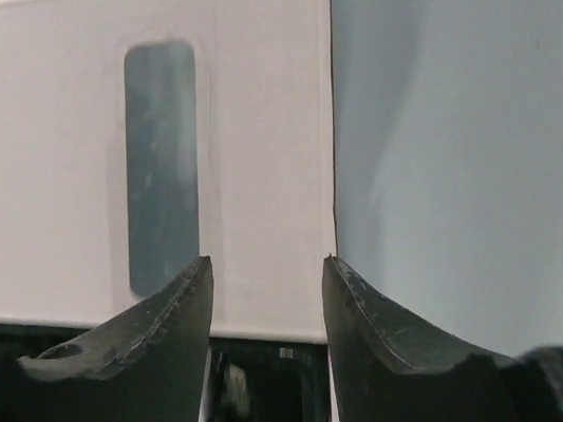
By my estimate, pixel (287, 93) is 24.8cm from the camera.
The distance from the camera to pixel (230, 414) is 26.5cm.
The camera depth at pixel (85, 312) is 27.3cm.
Pixel (320, 233) lies at roughly 24.9cm from the camera.
The direct distance between pixel (287, 93) and pixel (85, 312) works out to 17.8cm.
The distance between the lens and pixel (232, 248) is 25.4cm.
The distance between the lens and pixel (68, 161) is 27.4cm.
